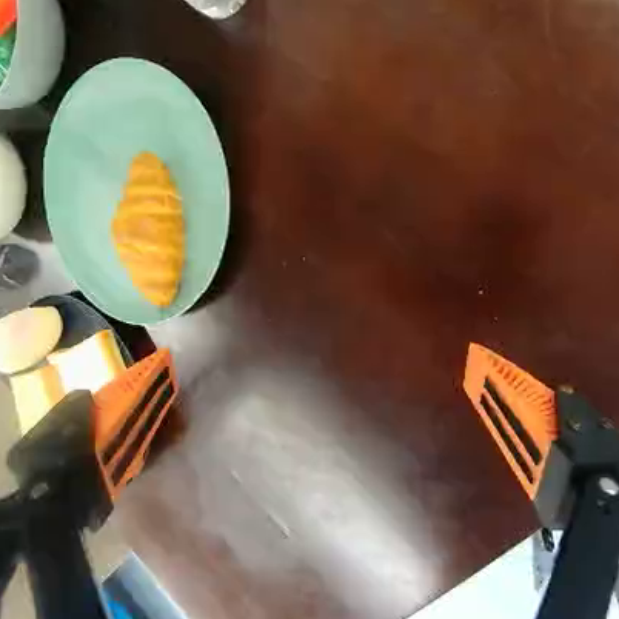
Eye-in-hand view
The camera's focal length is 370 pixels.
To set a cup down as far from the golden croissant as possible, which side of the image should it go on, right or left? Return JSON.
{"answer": "right"}
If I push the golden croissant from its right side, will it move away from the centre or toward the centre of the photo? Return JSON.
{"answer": "away from the centre"}
